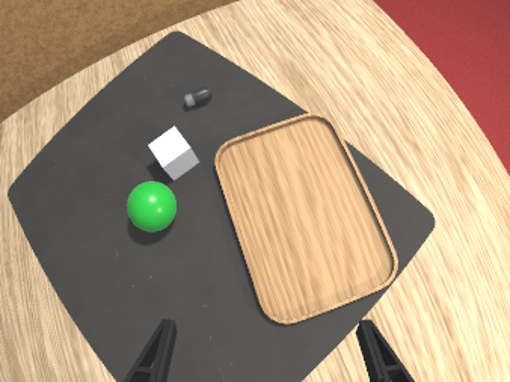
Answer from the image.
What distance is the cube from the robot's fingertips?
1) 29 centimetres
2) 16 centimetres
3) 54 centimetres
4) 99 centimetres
1
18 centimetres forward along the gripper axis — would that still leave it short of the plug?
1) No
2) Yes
2
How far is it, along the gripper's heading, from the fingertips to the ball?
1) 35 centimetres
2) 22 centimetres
2
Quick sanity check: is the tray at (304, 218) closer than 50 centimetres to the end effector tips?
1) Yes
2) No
1
